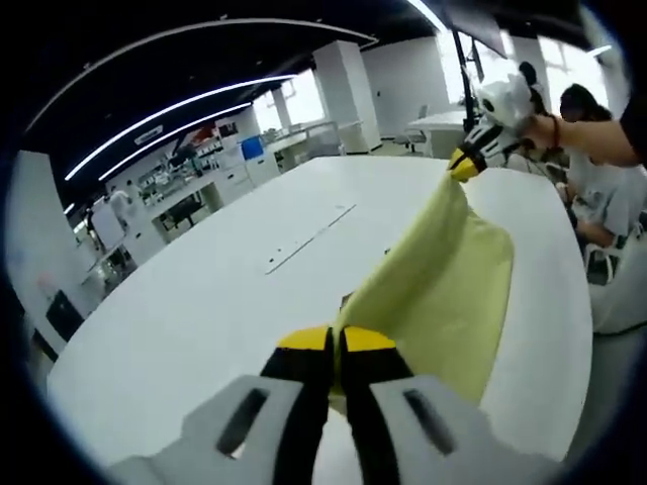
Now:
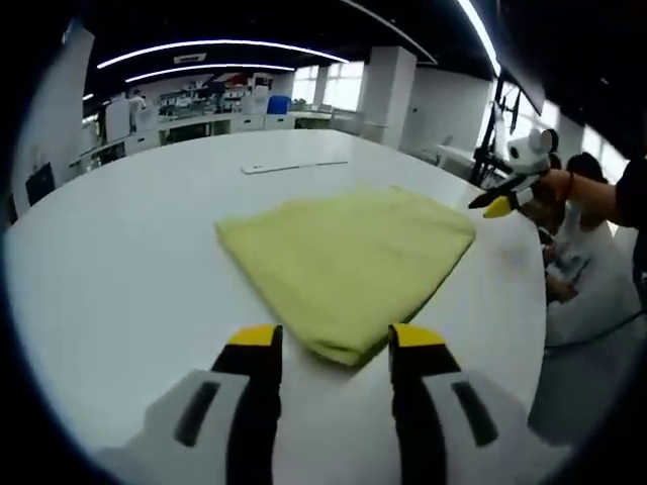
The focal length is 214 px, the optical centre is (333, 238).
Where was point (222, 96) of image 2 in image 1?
[196, 156]
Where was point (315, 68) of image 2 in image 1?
[269, 93]
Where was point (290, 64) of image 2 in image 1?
[244, 100]
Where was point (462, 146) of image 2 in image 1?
[438, 110]
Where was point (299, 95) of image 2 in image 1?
[266, 126]
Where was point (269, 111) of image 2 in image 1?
[247, 157]
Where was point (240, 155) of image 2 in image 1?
[246, 241]
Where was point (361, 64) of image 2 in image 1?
[309, 72]
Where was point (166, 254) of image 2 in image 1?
hidden
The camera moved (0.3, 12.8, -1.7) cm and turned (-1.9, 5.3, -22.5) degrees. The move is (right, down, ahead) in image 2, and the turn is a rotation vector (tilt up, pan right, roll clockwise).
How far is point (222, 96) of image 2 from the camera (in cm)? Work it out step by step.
Match in image 1: (196, 156)
Lens distortion: too large to triangulate
Depth by eye ≈ 431.2 cm
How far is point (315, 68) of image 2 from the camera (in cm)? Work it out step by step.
Match in image 1: (269, 93)
Lens distortion: too large to triangulate
Depth by eye ≈ 514.9 cm
